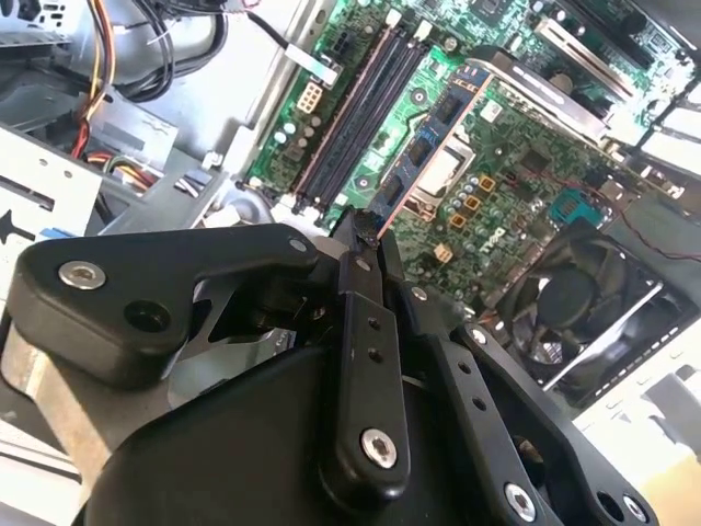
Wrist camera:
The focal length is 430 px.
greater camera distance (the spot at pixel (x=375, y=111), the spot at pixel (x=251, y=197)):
spot at pixel (x=251, y=197)
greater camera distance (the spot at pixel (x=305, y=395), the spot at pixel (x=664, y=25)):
spot at pixel (x=664, y=25)
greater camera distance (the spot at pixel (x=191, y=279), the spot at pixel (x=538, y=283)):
spot at pixel (x=538, y=283)
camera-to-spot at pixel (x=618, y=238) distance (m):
0.295
